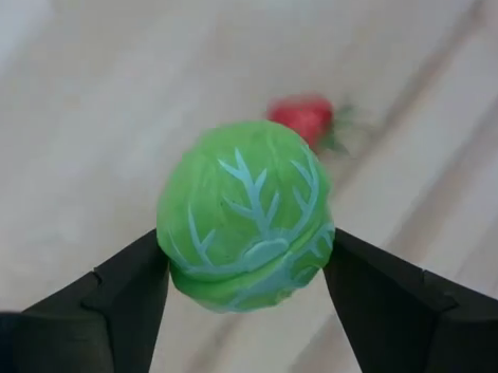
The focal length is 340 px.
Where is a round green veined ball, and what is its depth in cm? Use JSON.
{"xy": [247, 230], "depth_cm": 8.0}
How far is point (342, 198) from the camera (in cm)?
20.2
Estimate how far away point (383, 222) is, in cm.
20.4
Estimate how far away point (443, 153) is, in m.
0.208
